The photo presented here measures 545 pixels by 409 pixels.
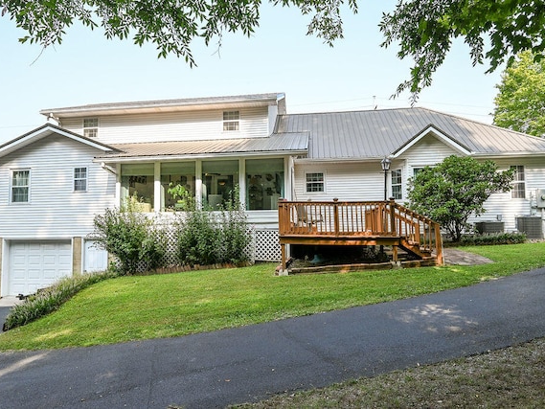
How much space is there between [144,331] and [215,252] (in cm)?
597

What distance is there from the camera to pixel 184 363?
456 centimetres

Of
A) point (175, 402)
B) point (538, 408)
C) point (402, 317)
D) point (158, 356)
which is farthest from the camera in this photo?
point (402, 317)

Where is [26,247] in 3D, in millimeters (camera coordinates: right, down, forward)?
(-9935, 1741, 14125)

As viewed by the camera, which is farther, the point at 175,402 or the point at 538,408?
the point at 175,402

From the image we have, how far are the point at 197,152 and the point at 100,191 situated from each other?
4.44m

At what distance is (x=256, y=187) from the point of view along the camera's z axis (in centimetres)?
1298

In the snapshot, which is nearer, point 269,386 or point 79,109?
point 269,386

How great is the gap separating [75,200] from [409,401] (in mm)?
14013

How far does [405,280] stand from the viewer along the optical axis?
8.20 m

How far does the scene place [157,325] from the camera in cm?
633

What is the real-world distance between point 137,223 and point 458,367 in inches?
418

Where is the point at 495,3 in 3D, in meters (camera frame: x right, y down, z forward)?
(1.86, -1.68, 3.05)

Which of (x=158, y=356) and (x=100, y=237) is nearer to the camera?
(x=158, y=356)

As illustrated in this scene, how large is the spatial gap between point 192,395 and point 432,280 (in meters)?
6.13

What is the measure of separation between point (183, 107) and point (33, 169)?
6.51 metres

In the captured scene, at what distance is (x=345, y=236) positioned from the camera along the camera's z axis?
9.79 metres

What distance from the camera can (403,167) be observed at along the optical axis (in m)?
15.4

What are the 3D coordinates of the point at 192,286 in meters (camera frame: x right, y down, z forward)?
(-2.06, 2.11, 9.08)

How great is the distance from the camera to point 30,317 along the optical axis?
8.03m

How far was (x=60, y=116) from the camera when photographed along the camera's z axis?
15.8 meters

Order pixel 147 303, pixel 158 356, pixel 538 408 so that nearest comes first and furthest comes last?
pixel 538 408
pixel 158 356
pixel 147 303

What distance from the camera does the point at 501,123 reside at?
26.6 m
